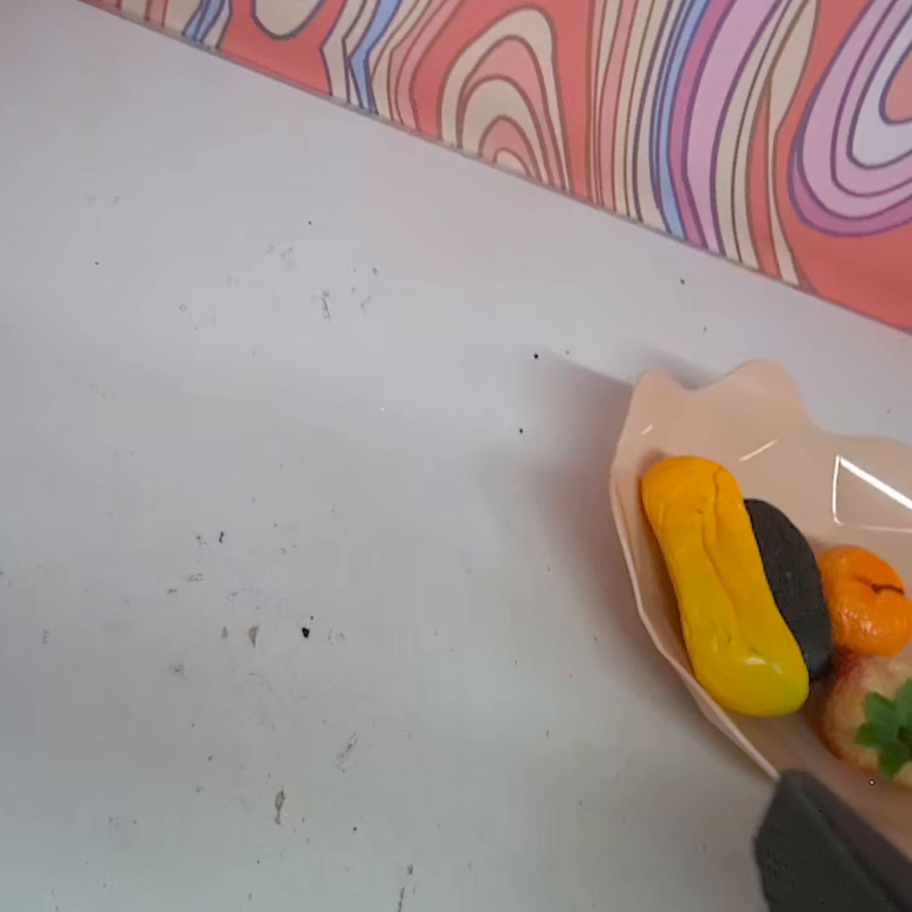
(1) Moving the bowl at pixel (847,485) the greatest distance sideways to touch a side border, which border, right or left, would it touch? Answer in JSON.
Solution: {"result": "left"}
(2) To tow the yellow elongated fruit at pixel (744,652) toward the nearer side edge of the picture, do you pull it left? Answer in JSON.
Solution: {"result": "no"}
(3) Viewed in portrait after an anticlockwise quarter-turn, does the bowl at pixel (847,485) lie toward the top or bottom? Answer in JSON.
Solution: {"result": "top"}
